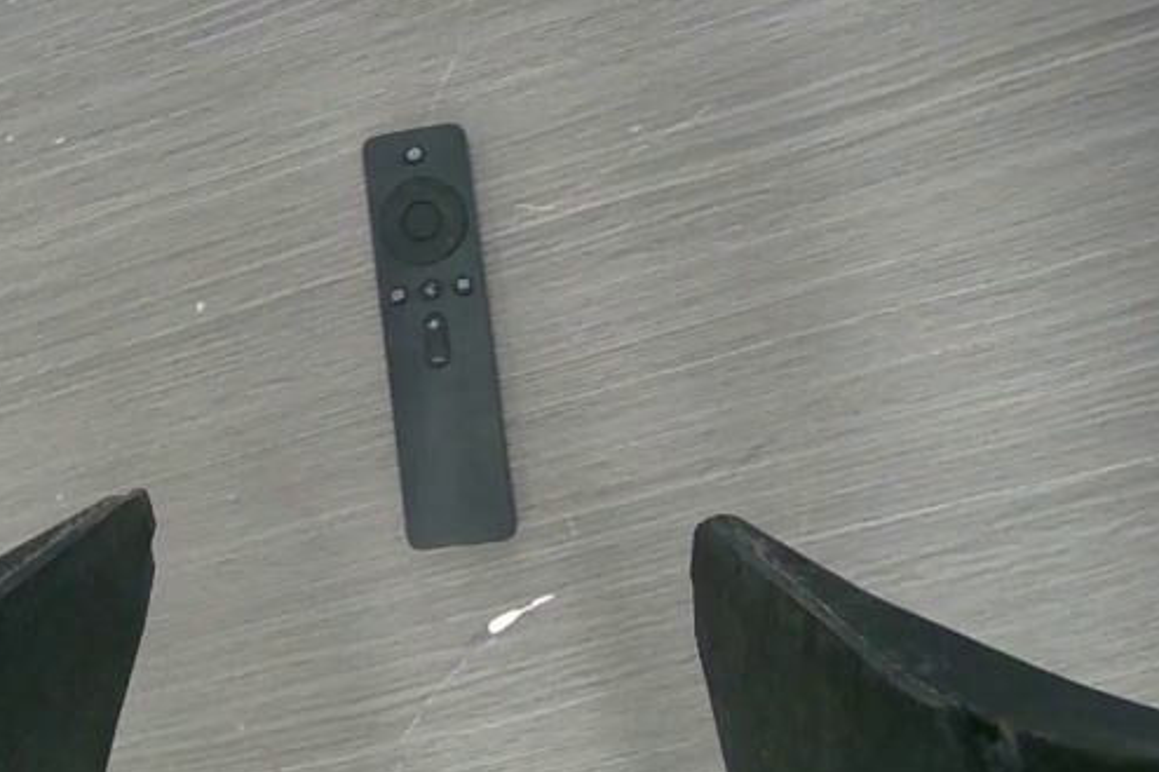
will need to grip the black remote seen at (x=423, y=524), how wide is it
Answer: 0.04 m.
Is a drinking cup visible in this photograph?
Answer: No, there is none.
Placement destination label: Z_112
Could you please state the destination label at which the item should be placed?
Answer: The destination label is Z_112.
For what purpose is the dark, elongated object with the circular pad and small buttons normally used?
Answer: It is normally used to operate a television or a similar media device from a distance.
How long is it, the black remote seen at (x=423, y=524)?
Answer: 0.15 m.
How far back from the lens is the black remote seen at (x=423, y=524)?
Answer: 0.36 m.
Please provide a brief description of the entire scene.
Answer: A dark remote control lies on a grey, streaked surface resembling wood grain. Two dark gripper jaws extend into view from the lower left and lower right, and a small white mark is visible on the surface below the remote.
